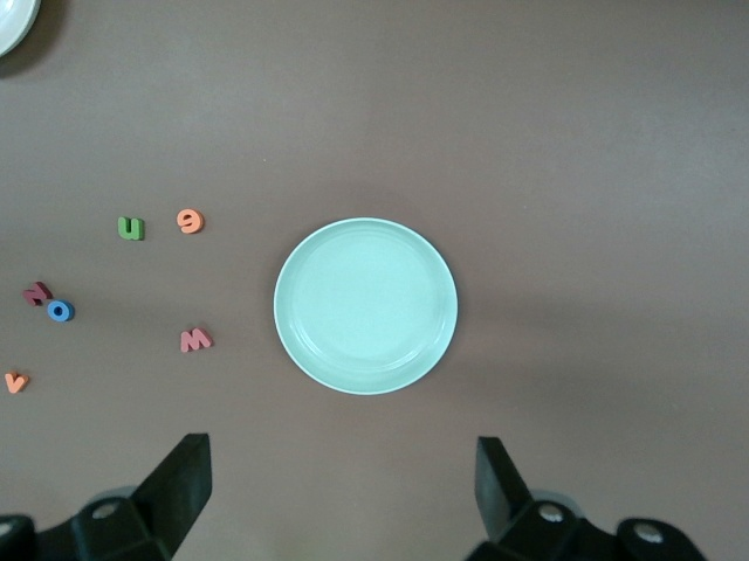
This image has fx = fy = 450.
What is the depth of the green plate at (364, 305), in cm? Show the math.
Actual span ≈ 20.0 cm
Edge pixels: (274, 306), (458, 306)
Span in the image = 458 − 274 = 184 px
Depth = focal length × actual span / span in the image = 450 × 20.0 / 184 = 48.9 cm
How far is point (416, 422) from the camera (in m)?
0.544
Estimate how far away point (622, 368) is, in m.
0.522
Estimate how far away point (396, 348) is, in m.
0.520
